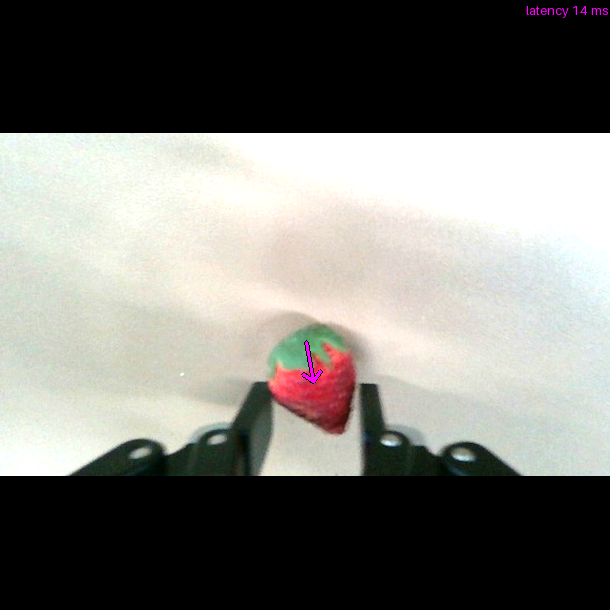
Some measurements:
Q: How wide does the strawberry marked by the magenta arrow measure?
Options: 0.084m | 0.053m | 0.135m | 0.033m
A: 0.033m
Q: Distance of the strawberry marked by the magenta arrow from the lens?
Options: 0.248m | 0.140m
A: 0.140m
